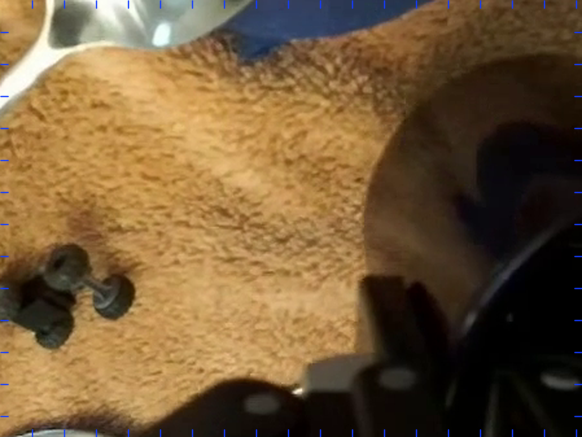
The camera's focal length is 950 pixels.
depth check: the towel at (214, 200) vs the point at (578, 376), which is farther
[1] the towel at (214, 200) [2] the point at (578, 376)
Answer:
[1]
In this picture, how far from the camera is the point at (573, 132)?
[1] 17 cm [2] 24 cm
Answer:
[1]
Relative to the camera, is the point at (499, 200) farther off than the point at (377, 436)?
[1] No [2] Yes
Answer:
[2]
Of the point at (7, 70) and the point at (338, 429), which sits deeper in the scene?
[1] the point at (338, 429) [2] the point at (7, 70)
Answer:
[2]
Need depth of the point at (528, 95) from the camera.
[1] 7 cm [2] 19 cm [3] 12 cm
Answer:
[2]
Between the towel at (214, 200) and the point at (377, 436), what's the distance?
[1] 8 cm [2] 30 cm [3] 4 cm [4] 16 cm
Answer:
[4]
